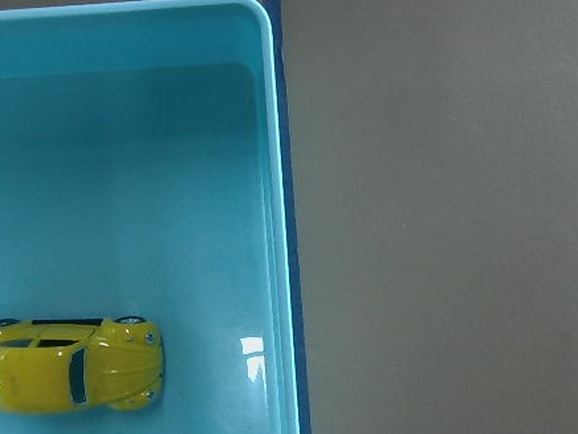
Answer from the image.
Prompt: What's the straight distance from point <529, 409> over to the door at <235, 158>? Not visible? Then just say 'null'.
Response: null

